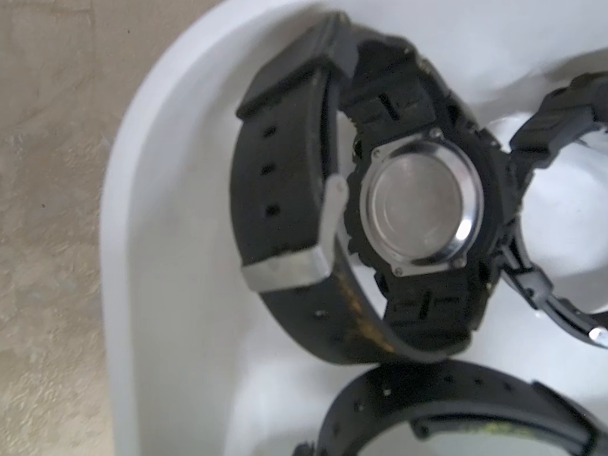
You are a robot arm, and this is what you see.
required jaw opening for the black watch located at 427,201: 8 cm
